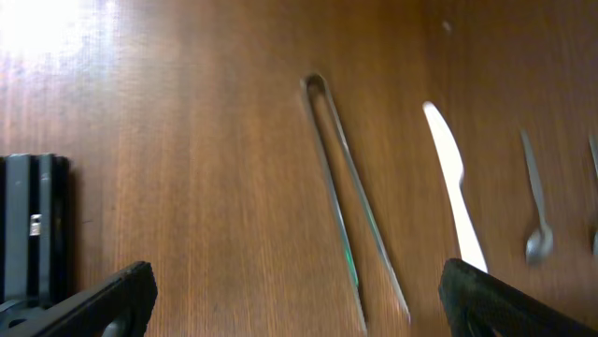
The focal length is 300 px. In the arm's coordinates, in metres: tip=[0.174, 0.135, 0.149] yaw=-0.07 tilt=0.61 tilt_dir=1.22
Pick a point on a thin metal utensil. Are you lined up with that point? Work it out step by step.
Thin metal utensil: pixel (314, 80)
Going straight down, the gripper lands at: (261, 233)
Error right in the picture ≈ 0.044 m
Error up in the picture ≈ 0.135 m
Picture right, in the arm's axes = (cos(yaw), sin(yaw)) = (cos(-0.07), sin(-0.07)) = (0.998, -0.070)
Picture up, in the arm's axes = (-sin(yaw), cos(yaw)) = (0.070, 0.998)
Move = error right × picture right + error up × picture up = 0.044 × (0.998, -0.070) + 0.135 × (0.070, 0.998) = (0.053, 0.132) m
Target = tip + move = (0.174, 0.135) + (0.053, 0.132) = (0.227, 0.267) m
Length of the move = √(0.053² + 0.132²) = 0.142 m
Lined up (within 0.02 m)? 0.142 ≥ 0.02, so no
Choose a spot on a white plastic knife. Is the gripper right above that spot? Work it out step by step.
White plastic knife: pixel (451, 164)
Going straight down, the gripper lands at: (261, 233)
Error right in the picture ≈ 0.179 m
Error up in the picture ≈ 0.063 m
Picture right, in the arm's axes = (cos(yaw), sin(yaw)) = (cos(-0.07), sin(-0.07)) = (0.998, -0.070)
Picture up, in the arm's axes = (-sin(yaw), cos(yaw)) = (0.070, 0.998)
Move = error right × picture right + error up × picture up = 0.179 × (0.998, -0.070) + 0.063 × (0.070, 0.998) = (0.183, 0.050) m
Target = tip + move = (0.174, 0.135) + (0.183, 0.050) = (0.357, 0.185) m
Length of the move = √(0.183² + 0.050²) = 0.190 m
Lined up (within 0.02 m)? 0.190 ≥ 0.02, so no
